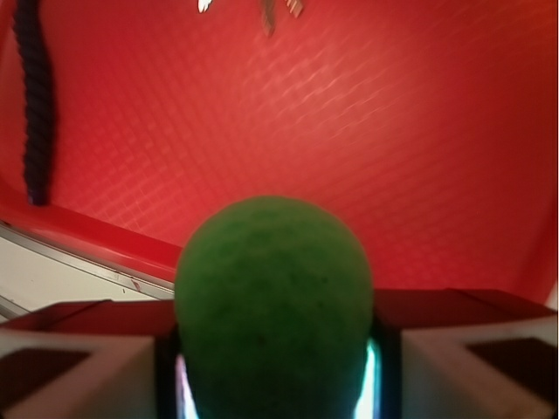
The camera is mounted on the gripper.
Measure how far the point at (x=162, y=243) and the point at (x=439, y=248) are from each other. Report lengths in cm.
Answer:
17.5 cm
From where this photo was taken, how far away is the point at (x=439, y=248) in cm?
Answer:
17.2 cm
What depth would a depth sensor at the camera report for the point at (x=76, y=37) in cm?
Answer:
16.2 cm
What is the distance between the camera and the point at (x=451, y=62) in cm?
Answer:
14.4 cm
